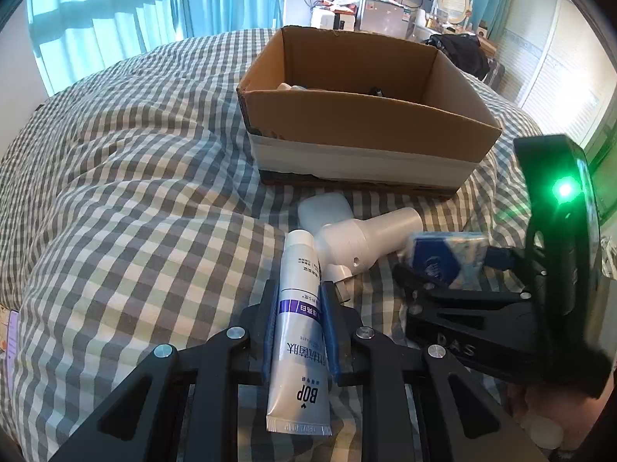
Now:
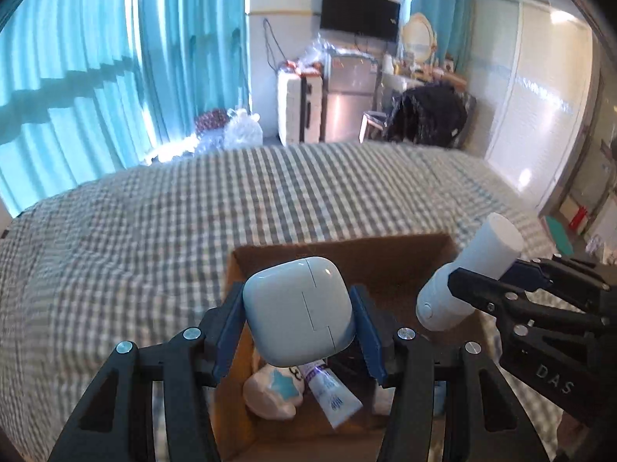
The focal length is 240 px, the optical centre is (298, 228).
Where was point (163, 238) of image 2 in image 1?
[212, 65]
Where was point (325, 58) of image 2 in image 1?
[360, 1]
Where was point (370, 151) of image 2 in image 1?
hidden
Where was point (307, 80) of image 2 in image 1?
[340, 17]
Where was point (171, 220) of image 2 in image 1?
[220, 57]
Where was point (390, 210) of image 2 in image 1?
hidden
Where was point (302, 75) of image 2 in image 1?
[336, 12]
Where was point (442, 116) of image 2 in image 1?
[465, 63]
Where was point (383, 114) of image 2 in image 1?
hidden
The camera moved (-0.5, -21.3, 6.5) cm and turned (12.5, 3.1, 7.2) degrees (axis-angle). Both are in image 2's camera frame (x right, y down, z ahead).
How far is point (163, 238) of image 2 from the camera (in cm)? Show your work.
Match in image 1: (212, 65)
Lens distortion: too large to triangulate
Estimated depth ≈ 32.5 cm
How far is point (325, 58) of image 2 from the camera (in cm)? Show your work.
Match in image 1: (360, 1)
Lens distortion: too large to triangulate
Estimated depth ≈ 138.4 cm
